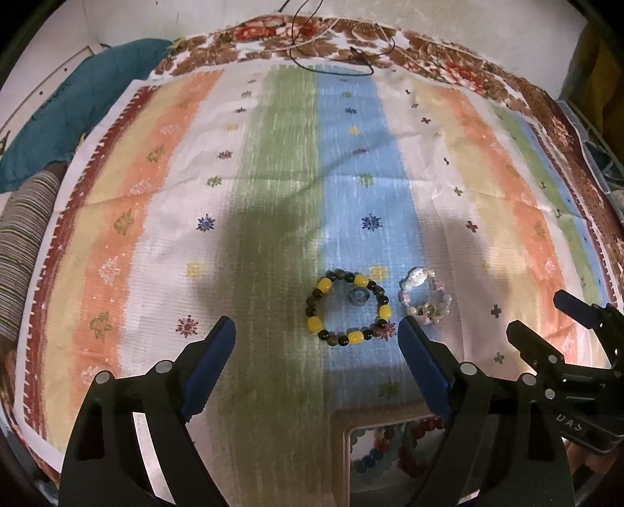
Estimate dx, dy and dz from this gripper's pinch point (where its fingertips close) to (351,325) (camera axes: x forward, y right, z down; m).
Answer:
(0.081, 0.032, 0.028)

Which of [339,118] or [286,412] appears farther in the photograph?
[339,118]

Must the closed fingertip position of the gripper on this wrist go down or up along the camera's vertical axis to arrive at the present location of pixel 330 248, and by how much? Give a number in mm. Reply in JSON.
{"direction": "up", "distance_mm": 44}

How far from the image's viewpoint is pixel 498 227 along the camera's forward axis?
26.8 centimetres

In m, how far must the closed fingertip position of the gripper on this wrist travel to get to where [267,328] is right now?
0.089

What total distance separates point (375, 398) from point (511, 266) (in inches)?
9.79

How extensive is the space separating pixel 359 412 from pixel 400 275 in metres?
0.141

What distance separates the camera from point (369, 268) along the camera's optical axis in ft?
0.780

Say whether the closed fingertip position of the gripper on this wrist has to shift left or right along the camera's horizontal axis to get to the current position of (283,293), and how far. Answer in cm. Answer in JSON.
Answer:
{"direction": "left", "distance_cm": 3.0}

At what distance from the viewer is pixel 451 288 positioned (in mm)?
230

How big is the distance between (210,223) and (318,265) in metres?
0.127

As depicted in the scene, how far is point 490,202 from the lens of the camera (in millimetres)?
286

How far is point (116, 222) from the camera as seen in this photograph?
23.8cm

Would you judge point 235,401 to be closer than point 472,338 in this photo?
Yes

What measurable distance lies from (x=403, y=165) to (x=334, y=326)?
230mm

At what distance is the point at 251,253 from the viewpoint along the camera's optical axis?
23.4 centimetres

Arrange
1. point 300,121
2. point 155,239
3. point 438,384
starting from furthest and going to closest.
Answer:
point 300,121 → point 155,239 → point 438,384

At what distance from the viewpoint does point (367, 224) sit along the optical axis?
258mm

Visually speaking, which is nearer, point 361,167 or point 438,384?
point 438,384

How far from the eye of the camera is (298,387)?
183mm

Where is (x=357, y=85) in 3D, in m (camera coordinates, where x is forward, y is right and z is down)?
(0.393, 0.085, -0.349)

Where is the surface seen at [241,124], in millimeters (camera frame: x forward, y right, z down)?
(321, -117, -207)

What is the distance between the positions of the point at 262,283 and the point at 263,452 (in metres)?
0.159

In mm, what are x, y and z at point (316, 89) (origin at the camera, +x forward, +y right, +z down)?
(375, 1, -318)

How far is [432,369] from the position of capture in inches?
3.04

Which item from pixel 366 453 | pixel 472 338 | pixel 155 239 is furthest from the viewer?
pixel 155 239

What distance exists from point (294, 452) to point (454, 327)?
0.647 feet
